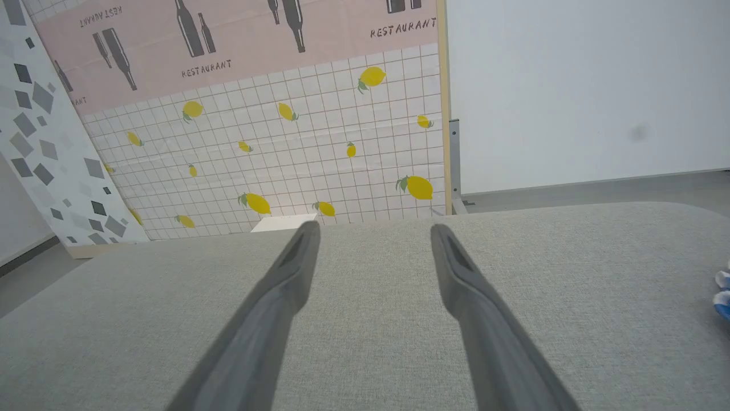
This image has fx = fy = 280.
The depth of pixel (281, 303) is 7.4cm.
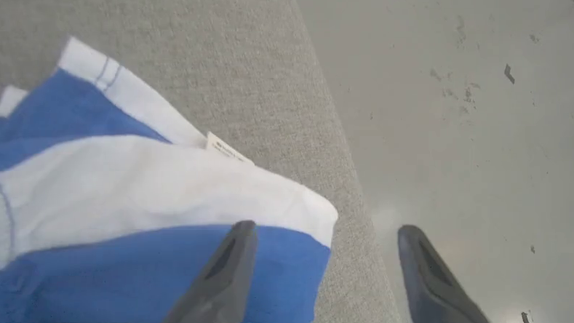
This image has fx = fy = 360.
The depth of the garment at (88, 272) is 12.9cm.
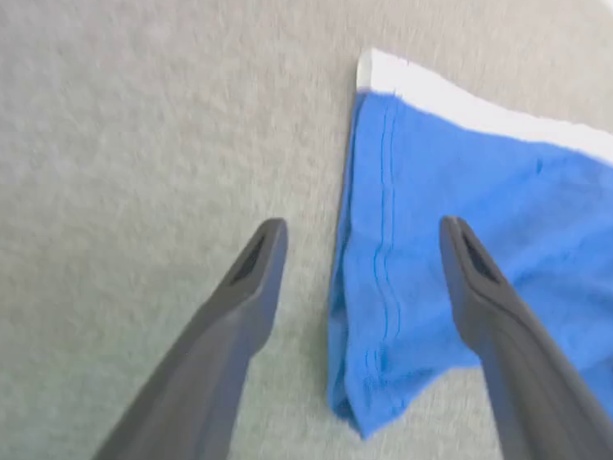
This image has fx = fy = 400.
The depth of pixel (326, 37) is 19.3cm.
